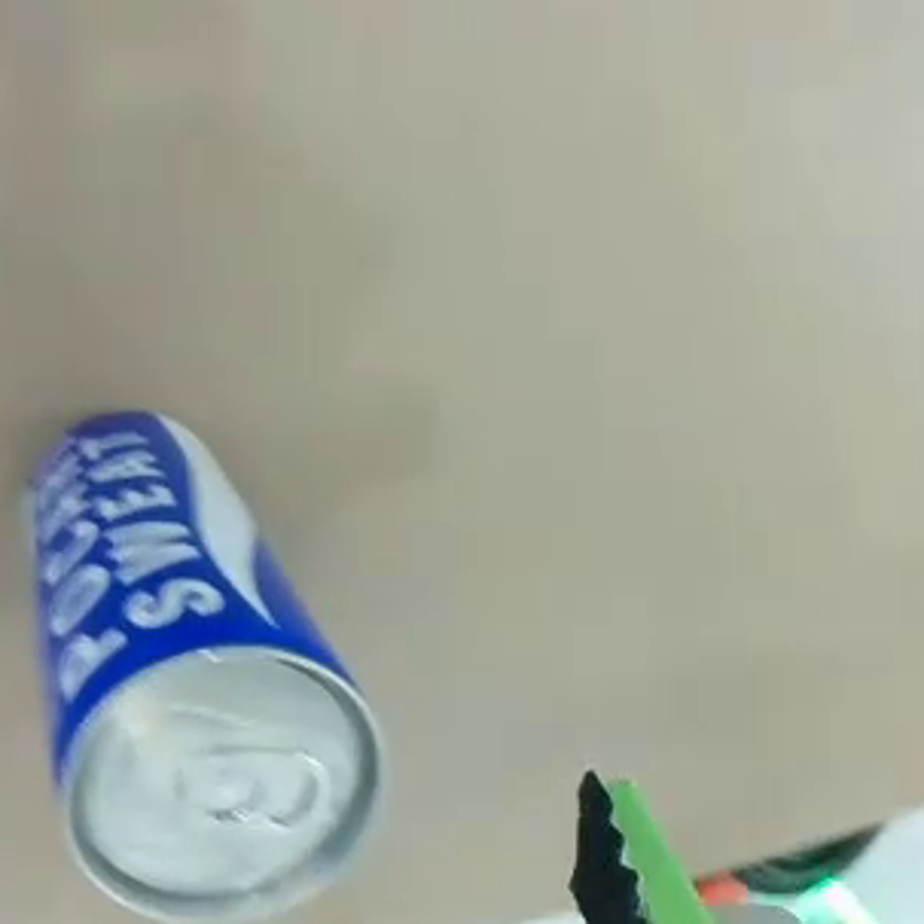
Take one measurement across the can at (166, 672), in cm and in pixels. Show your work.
Actual span ≈ 4.6 cm
Opposite edges: (48, 732), (302, 605)
Span in pixels = √((302 - 48)² + (732 - 605)²) = 284 px
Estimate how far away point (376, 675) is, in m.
0.326
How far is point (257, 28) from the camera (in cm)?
24.6
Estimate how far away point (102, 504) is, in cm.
21.4
